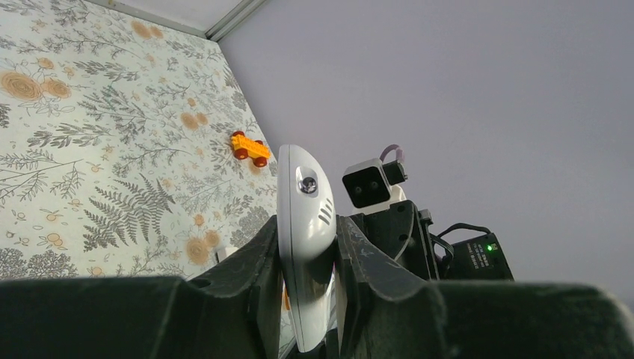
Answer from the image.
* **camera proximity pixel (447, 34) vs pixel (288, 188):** Pixel (288, 188)
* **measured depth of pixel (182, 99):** 64.7 cm
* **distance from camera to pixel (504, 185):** 69.6 cm
